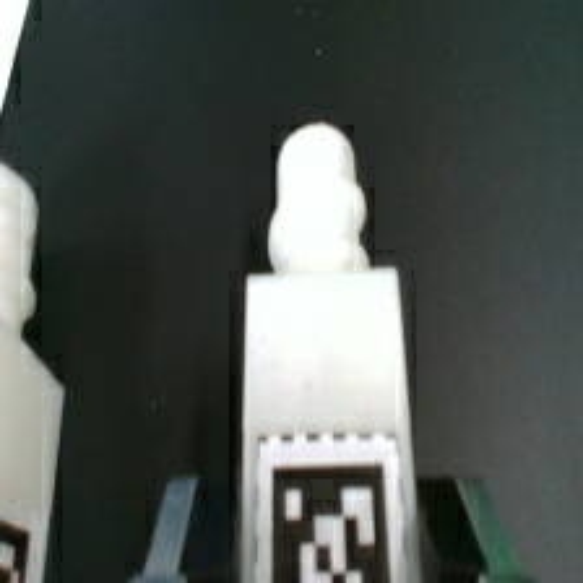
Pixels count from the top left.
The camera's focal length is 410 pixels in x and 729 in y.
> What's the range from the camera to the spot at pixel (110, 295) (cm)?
12.0 centimetres.
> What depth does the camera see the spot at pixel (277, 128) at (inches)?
Approximately 5.3 inches.
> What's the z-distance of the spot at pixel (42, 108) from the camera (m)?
I'd say 0.139 metres.
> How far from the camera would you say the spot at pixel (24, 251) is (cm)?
Somewhere near 10.7 centimetres.
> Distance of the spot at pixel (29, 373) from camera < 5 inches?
yes
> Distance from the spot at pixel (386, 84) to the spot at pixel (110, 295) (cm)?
Looks like 9.5 centimetres.
